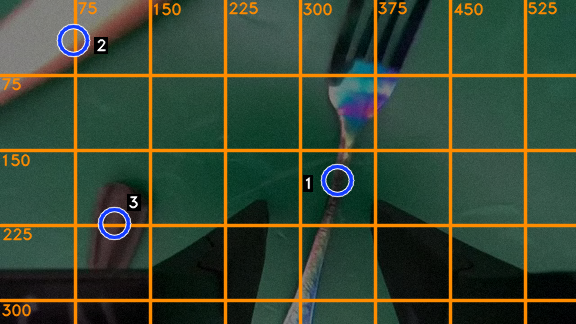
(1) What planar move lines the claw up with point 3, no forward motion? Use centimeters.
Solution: 7.7 left, then 0.5 down
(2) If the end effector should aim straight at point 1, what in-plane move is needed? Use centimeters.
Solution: 0.8 right, then 1.1 up
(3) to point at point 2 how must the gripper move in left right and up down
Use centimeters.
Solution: 8.1 left, then 6.0 up
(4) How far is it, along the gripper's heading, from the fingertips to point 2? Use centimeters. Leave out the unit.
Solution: 0.6
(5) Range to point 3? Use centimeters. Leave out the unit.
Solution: 11.1
